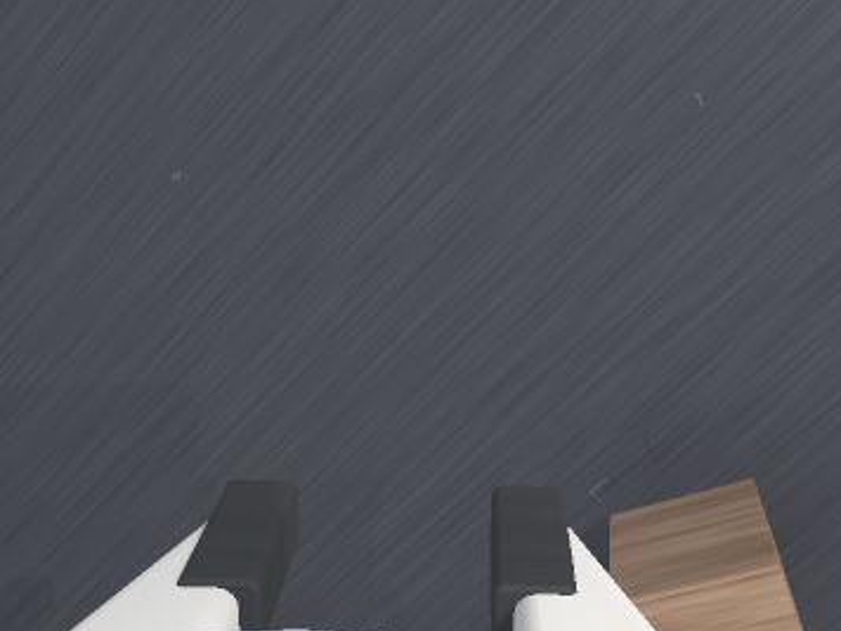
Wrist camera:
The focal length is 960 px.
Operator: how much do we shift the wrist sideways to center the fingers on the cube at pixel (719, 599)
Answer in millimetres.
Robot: right by 54 mm
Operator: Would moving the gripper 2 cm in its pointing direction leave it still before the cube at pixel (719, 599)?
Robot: yes
